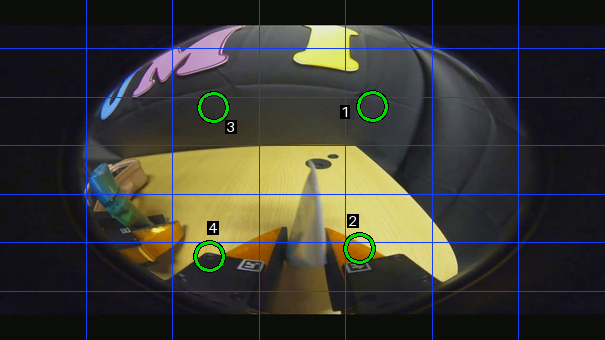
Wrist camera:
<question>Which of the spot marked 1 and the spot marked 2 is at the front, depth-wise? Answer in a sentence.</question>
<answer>Of the spot marked 1 and the spot marked 2, the camera is closer to the spot marked 2.</answer>
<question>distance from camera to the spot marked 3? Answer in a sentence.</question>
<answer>The spot marked 3 sits 32.0 cm from the camera.</answer>
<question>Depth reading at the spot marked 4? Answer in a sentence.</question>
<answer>The z-distance from the camera to the spot marked 4 is 6.6 cm.</answer>
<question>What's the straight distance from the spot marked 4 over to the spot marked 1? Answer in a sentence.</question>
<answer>In the real scene, the spot marked 4 and the spot marked 1 are separated by 53.5 cm, point to point.</answer>
